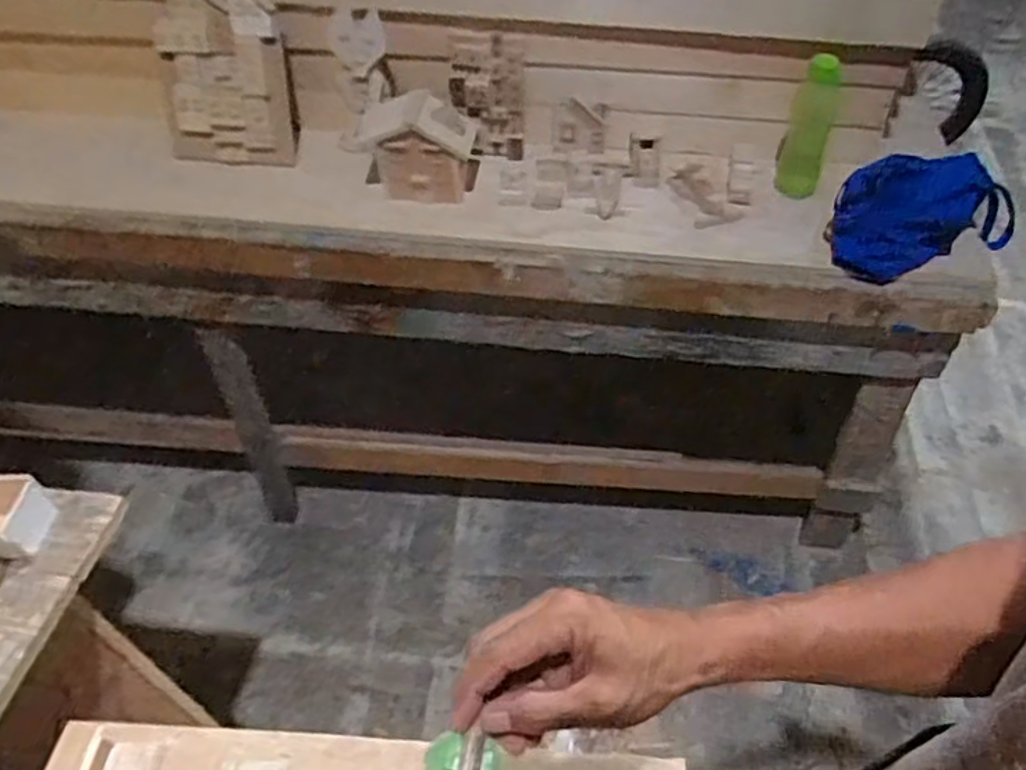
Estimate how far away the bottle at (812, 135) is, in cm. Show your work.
Opposite edges: (829, 53), (789, 198)
Real size ≈ 24.0 cm
Apparent size = √((829 - 789)² + (198 - 53)²) = 150 px
Focal length ≈ 780 px
Depth = focal length × real size / apparent size = 780 × 24.0 / 150 = 124.8 cm
